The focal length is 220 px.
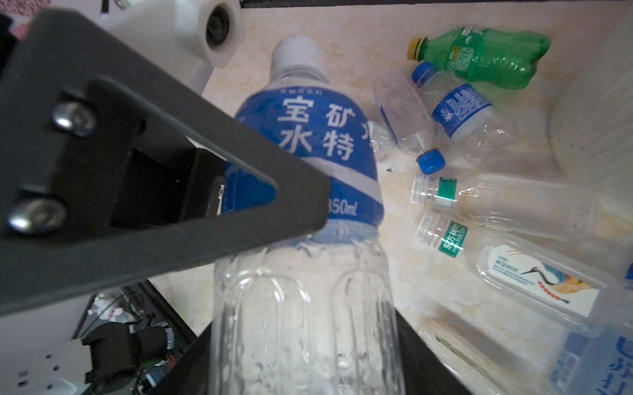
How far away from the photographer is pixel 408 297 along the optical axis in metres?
0.304

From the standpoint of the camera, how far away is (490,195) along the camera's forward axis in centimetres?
26.1

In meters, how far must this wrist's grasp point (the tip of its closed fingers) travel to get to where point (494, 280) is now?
0.242

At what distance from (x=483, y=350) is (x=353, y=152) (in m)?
0.328

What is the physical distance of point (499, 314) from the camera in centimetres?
26.3

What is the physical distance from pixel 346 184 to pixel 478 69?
0.343 meters

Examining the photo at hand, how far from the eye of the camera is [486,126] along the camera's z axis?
265 mm

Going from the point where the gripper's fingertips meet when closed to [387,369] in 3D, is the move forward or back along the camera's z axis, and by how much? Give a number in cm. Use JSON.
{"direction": "back", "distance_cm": 3.3}

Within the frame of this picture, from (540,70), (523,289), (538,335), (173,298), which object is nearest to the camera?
(523,289)

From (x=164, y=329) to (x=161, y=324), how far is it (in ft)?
0.105

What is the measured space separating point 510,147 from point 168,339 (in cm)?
64.1

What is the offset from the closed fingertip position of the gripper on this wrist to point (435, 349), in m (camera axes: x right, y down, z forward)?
(0.146, 0.121, 0.156)

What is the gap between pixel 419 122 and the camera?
0.303 m

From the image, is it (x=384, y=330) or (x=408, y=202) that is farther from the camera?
(x=408, y=202)

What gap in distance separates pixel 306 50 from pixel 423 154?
25.7 centimetres

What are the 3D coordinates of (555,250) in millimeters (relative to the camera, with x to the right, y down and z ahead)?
(285, 68, 254)

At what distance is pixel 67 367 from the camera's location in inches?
11.39

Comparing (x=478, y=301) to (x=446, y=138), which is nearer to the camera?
(x=478, y=301)

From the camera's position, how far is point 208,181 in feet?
0.437

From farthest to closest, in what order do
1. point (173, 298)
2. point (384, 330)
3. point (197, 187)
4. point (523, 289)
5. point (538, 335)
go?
point (173, 298) → point (538, 335) → point (523, 289) → point (197, 187) → point (384, 330)

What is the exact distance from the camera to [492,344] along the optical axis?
25.9cm

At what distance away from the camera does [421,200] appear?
29.1 cm

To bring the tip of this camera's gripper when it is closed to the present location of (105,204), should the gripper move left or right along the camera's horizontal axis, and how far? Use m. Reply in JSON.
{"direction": "left", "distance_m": 0.052}

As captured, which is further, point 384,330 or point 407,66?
point 407,66

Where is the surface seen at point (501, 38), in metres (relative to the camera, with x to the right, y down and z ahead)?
(0.244, -0.175, 0.278)

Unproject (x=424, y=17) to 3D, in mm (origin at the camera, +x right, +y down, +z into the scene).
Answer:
(207, -281, 390)

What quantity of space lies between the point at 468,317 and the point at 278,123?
0.336 m
